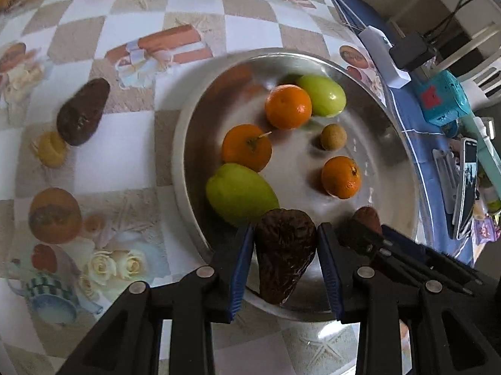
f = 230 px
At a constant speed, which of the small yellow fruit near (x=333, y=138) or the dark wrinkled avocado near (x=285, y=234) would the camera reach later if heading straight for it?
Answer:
the small yellow fruit
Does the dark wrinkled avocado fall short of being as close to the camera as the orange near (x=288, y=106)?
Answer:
no
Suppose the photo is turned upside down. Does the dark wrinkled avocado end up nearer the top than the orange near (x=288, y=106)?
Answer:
yes
